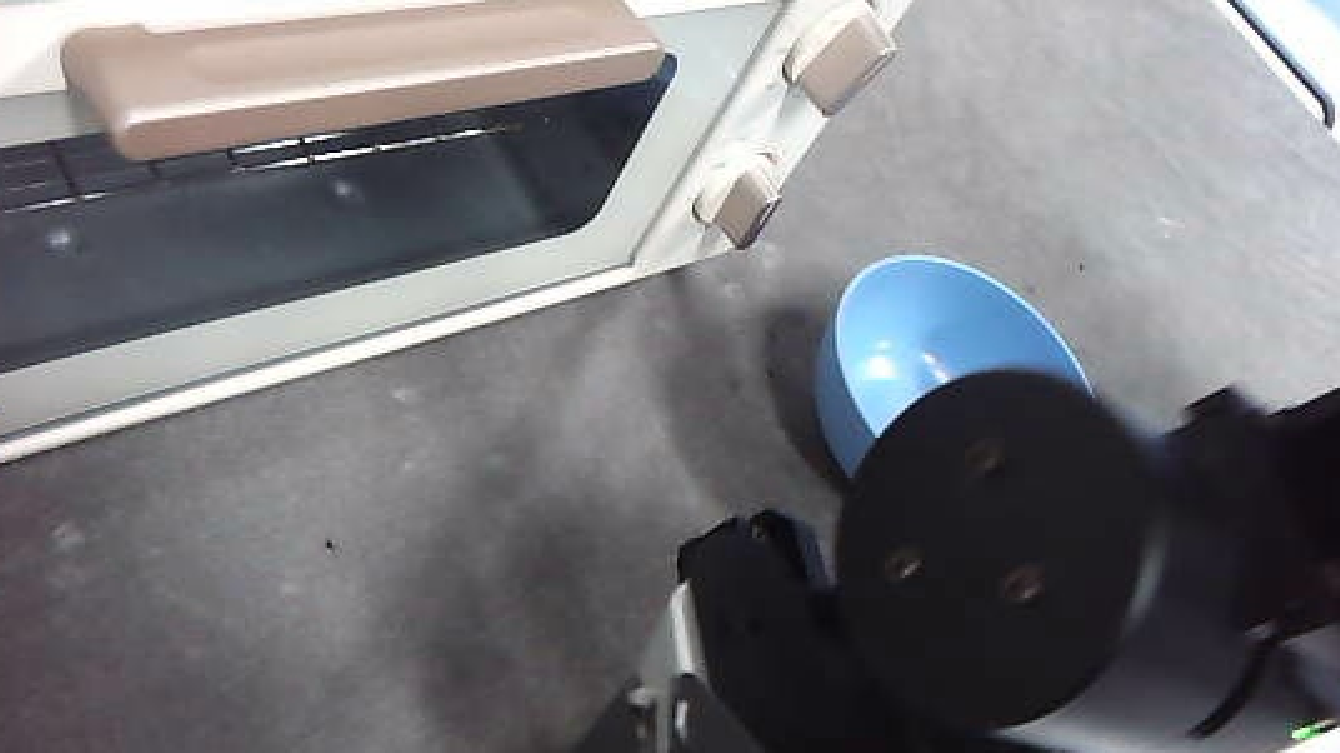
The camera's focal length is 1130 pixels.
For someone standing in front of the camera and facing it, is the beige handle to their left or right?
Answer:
right
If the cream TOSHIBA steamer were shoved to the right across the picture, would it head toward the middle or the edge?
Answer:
the middle
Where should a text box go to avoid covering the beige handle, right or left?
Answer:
right
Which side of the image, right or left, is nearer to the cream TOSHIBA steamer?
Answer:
left
